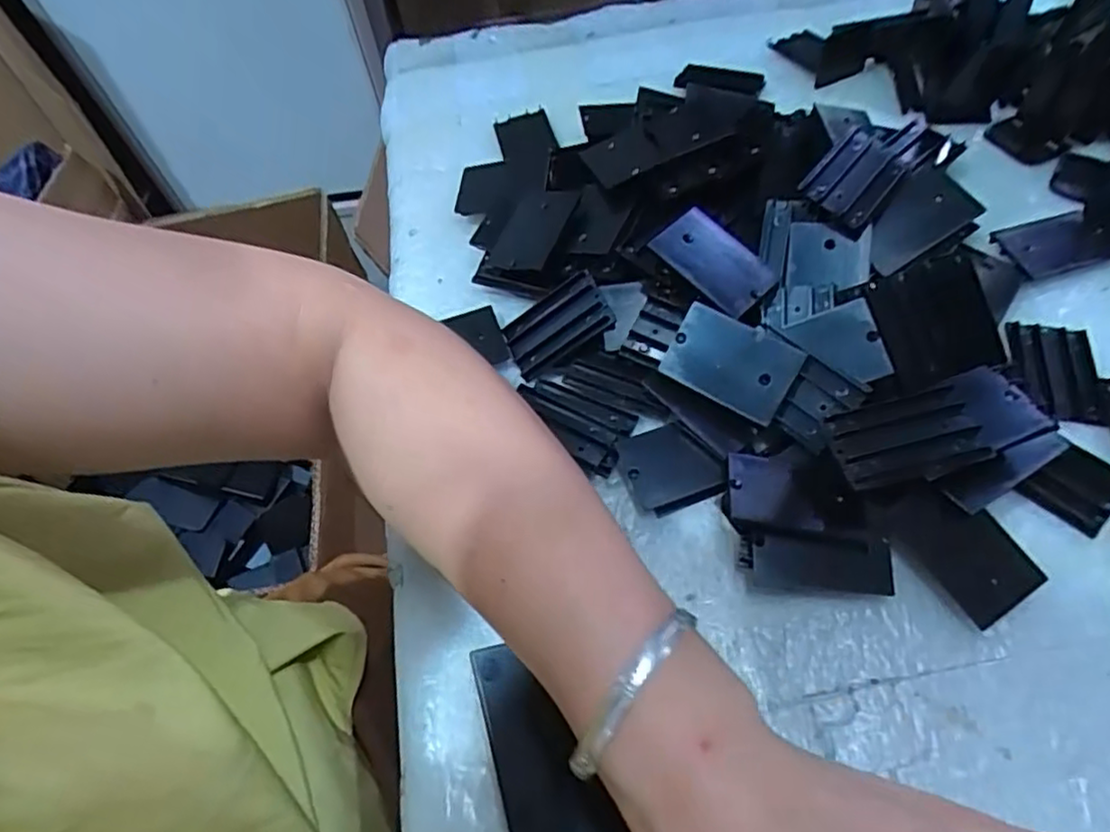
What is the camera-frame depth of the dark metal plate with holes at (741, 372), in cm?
30.1
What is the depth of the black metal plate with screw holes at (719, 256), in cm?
31.5
